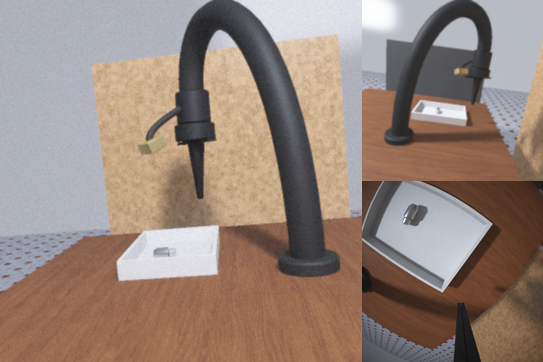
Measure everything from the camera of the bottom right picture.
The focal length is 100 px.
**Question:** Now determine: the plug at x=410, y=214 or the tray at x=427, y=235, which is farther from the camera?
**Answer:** the tray

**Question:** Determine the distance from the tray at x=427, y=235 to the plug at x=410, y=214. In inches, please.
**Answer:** 2.1 in

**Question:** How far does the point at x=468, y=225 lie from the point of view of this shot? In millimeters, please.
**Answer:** 171 mm

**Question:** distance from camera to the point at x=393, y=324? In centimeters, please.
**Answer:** 30.2 cm

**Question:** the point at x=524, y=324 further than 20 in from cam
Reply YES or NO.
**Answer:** NO

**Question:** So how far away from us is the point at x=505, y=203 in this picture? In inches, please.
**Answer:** 5.9 in

